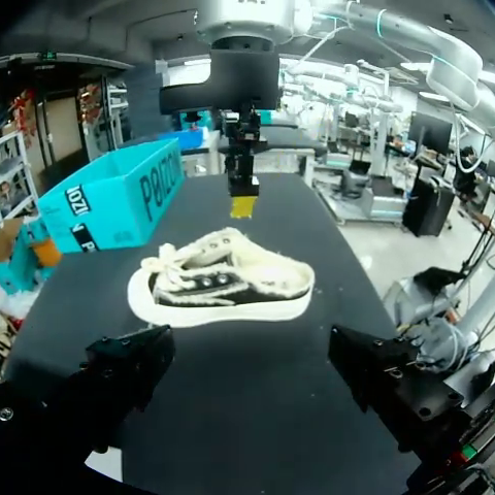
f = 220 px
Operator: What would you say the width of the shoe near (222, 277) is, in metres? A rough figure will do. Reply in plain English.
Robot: A gripper closing on the shoe near (222, 277) needs an opening of about 0.12 metres.
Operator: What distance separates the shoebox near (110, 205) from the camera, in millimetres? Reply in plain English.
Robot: The camera sees the shoebox near (110, 205) at a depth of 350 millimetres.
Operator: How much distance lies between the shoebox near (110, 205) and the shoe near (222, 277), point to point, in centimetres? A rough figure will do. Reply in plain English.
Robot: The shoebox near (110, 205) and the shoe near (222, 277) sit about 29 centimetres from each other.
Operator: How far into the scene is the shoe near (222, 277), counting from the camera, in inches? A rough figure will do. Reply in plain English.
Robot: The shoe near (222, 277) sits 9 inches from the camera.
